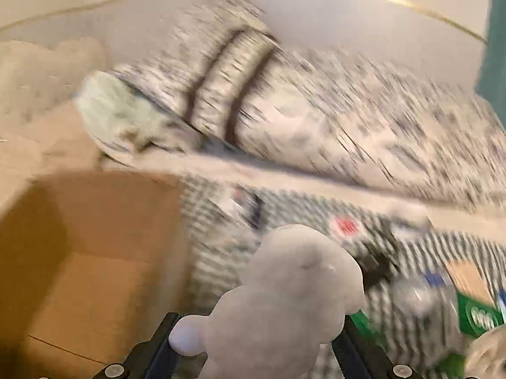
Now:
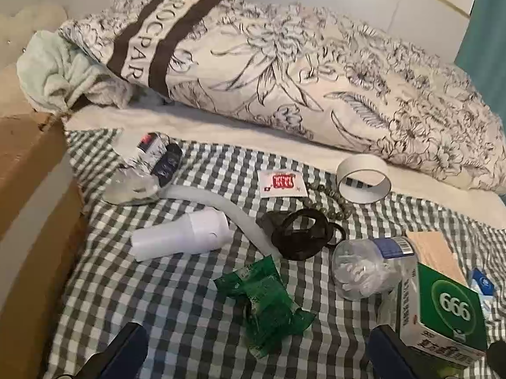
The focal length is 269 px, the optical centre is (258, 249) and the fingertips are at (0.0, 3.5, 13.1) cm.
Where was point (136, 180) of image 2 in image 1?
[233, 228]
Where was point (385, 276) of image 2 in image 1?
[433, 303]
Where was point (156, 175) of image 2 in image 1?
[249, 223]
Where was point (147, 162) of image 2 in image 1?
[242, 213]
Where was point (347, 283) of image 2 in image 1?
[405, 309]
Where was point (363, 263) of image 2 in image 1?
[418, 297]
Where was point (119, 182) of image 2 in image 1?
[219, 229]
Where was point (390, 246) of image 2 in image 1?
[435, 278]
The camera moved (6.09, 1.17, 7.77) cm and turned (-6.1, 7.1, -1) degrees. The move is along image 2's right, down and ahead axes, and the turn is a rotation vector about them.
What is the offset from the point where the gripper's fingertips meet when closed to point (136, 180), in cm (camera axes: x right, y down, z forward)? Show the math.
In image 1: (233, 228)
Lens distortion: too large to triangulate
Depth ≈ 26.7 cm
Right of the camera ≈ -13.4 cm
Down from the camera ≈ -7.6 cm
Offset = (right, down, depth) - fingertips = (-13.4, -7.6, 26.7) - (0.0, 3.5, 13.1) = (-13.4, -11.1, 13.6) cm
Between the fingers? no
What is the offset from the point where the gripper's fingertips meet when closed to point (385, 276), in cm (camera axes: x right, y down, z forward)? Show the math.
In image 1: (433, 303)
Lens distortion: too large to triangulate
Depth ≈ 24.4 cm
Right of the camera ≈ 12.6 cm
Down from the camera ≈ 2.7 cm
Offset = (right, down, depth) - fingertips = (12.6, 2.7, 24.4) - (0.0, 3.5, 13.1) = (12.6, -0.8, 11.3) cm
Between the fingers? no
